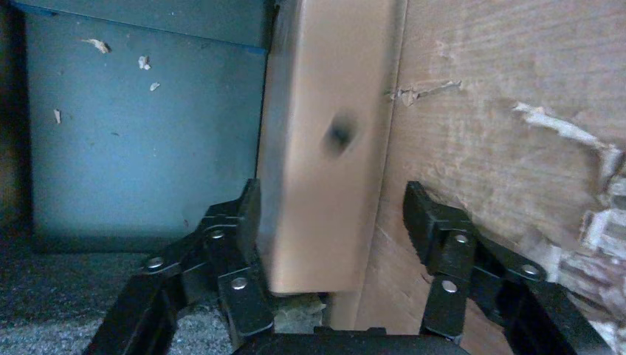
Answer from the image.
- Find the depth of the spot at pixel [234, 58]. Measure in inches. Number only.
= 10.0
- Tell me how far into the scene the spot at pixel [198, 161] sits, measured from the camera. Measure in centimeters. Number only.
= 26.7
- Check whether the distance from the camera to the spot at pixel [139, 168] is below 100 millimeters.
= No
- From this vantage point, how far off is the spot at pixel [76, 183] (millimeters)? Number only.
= 245
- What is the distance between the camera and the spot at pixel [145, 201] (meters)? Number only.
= 0.262
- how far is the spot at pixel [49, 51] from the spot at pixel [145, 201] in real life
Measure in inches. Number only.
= 4.8
